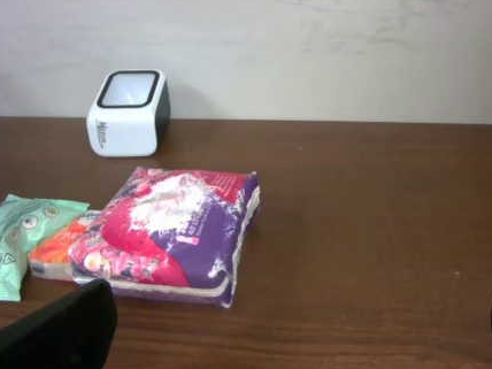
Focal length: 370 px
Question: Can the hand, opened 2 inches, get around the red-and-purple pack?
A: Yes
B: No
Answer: B

